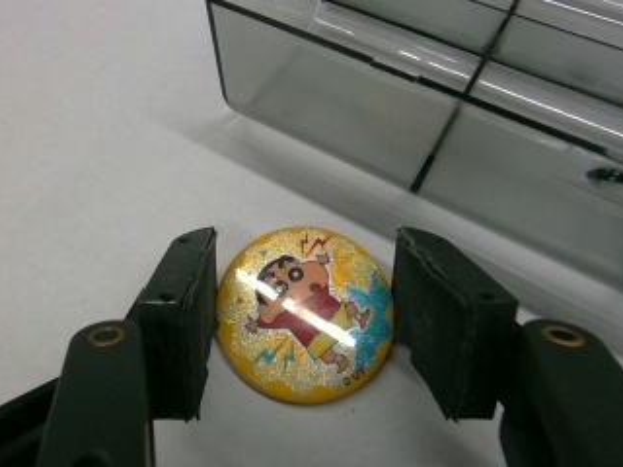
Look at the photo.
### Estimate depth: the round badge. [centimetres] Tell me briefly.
I'd say 9.0 centimeters.

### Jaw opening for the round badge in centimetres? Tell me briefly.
Roughly 3.7 centimeters.

